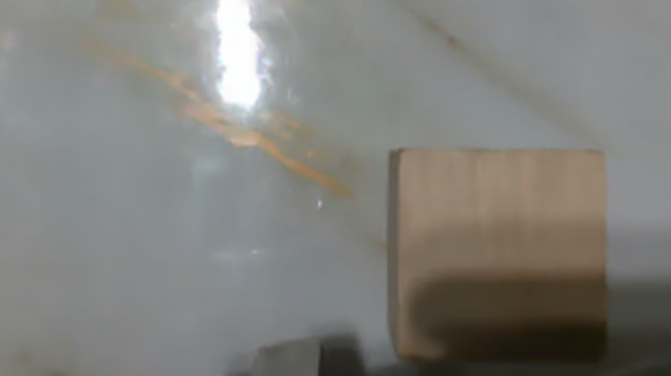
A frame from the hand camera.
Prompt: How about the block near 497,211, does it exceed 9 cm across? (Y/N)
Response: N

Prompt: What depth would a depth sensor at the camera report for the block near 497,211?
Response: 22.8 cm

